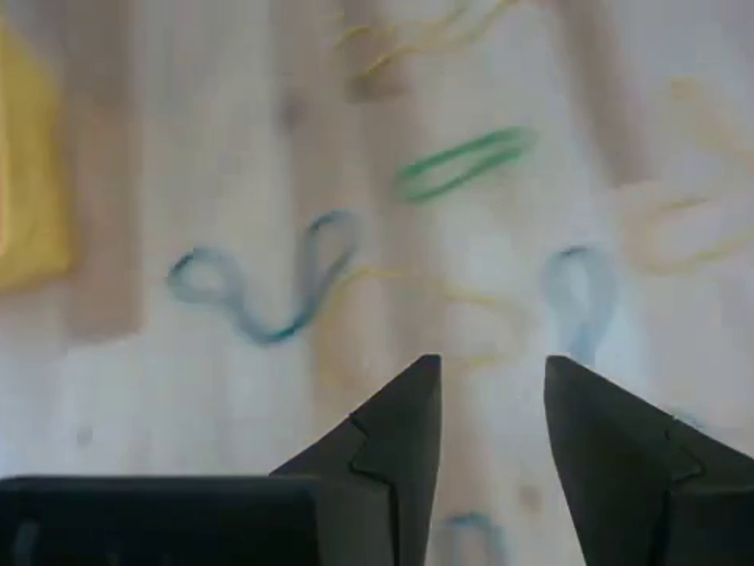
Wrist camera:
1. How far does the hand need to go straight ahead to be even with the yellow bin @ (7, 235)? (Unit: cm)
Looks like 12.9 centimeters.
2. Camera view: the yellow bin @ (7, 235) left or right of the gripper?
Easy: left.
